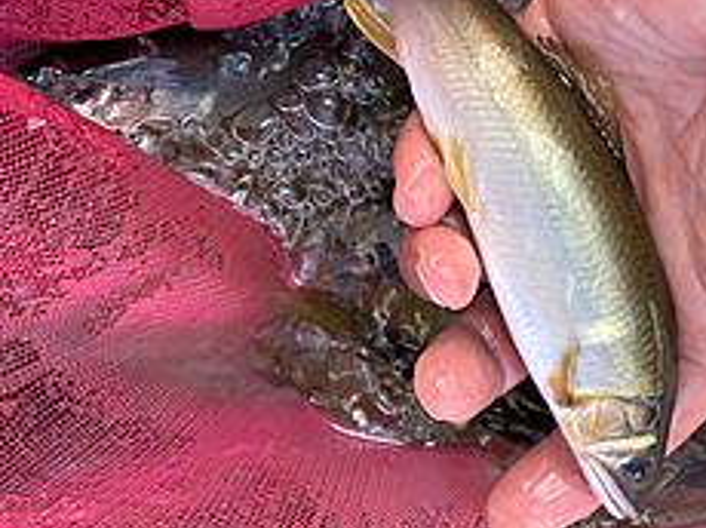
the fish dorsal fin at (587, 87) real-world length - 3.6 cm
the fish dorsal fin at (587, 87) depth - 29.0 cm
